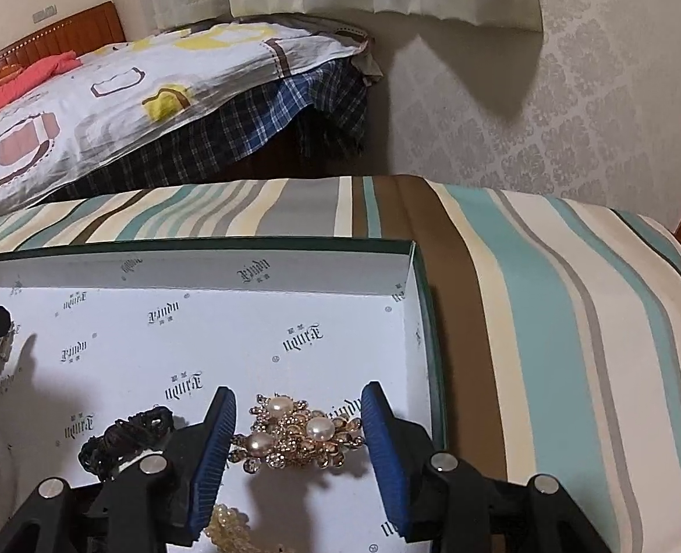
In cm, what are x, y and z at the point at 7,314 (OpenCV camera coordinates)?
(-19.8, 1.8, 14.3)

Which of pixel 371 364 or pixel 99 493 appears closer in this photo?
pixel 99 493

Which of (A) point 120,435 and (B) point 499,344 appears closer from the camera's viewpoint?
(A) point 120,435

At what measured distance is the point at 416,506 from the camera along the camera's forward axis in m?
0.059

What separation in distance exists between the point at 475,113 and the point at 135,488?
75.0 cm

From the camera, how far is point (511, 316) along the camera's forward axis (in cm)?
16.5

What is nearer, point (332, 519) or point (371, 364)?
point (332, 519)

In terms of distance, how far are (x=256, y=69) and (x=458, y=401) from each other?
0.648 metres

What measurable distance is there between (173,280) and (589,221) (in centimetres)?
33.9

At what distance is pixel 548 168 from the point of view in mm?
568

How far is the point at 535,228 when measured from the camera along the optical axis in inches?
9.68

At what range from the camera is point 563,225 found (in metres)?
0.254

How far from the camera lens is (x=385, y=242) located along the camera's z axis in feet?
0.524

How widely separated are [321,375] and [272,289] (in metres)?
0.054

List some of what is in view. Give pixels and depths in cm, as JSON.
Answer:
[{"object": "striped bedcover", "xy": [569, 317], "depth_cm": 16.3}]

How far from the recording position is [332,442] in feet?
0.400

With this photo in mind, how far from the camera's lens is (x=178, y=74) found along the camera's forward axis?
53.2 centimetres

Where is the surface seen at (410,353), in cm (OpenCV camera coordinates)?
(3.0, 3.2, 14.8)
